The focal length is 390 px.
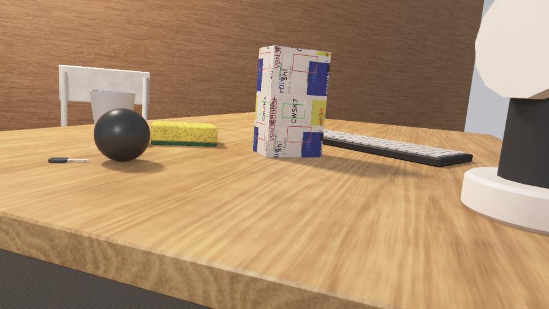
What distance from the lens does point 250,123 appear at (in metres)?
1.15

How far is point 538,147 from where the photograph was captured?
1.157 feet

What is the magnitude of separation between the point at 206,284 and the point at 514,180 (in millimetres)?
303

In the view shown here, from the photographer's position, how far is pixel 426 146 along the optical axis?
2.467 feet

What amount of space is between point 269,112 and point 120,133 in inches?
8.65

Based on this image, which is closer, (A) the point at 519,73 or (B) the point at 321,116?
(A) the point at 519,73

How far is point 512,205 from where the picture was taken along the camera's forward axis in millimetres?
344

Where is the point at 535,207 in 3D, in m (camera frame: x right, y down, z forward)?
(0.219, 0.045, 0.332)

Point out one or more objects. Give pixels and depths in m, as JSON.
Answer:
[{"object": "ball", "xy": [122, 134], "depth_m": 0.464}, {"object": "keyboard", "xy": [396, 149], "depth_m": 0.695}, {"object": "box", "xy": [291, 102], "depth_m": 0.603}, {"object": "sponge", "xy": [183, 133], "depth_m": 0.654}]

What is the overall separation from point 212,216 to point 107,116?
23.5 centimetres

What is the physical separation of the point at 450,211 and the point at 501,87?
0.12 metres

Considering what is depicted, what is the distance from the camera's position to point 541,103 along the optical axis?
0.35 m

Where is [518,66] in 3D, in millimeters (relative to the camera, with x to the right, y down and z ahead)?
(216, -78, 349)

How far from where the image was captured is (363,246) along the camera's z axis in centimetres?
27.8

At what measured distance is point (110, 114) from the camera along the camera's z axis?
473mm

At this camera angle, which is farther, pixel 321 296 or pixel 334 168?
pixel 334 168

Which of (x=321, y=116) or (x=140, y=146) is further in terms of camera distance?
(x=321, y=116)

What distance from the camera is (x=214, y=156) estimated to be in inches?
22.83
